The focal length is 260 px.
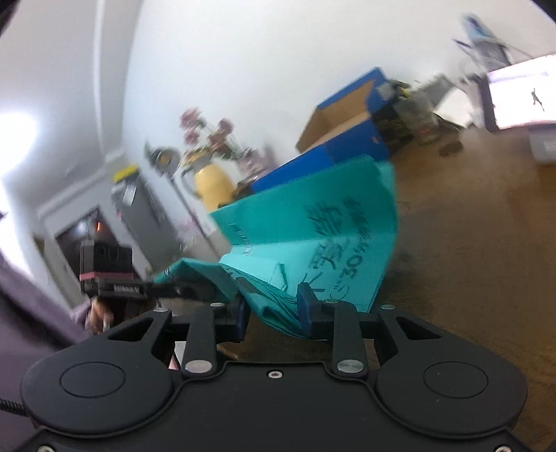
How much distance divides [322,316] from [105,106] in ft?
10.953

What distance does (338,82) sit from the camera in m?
0.792

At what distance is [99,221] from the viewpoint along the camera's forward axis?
3.737 metres

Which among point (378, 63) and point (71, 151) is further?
point (71, 151)

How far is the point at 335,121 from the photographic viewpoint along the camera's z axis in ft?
2.865

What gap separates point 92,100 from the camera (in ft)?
7.261

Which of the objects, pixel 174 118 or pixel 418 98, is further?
pixel 174 118

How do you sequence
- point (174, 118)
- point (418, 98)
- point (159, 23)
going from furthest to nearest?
point (174, 118), point (159, 23), point (418, 98)

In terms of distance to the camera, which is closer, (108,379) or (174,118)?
(108,379)

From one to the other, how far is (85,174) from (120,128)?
1.392 m

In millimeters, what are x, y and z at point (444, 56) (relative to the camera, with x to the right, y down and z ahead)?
(474, -481, 487)

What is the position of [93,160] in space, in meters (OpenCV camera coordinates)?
(-2.987, -1.100, 3.369)

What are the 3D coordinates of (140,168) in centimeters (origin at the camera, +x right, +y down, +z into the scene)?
(-187.6, -82.7, 318.7)

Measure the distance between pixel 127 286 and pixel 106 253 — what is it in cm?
9.8

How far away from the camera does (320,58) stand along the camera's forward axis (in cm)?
77.1

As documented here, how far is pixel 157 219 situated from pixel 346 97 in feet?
10.292

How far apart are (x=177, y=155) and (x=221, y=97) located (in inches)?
23.54

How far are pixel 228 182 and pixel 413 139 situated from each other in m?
0.657

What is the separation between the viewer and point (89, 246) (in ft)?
0.937

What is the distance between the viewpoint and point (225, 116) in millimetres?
1323

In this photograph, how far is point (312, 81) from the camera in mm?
858

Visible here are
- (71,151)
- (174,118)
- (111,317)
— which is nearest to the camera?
(111,317)

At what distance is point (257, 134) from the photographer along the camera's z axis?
1.235 metres
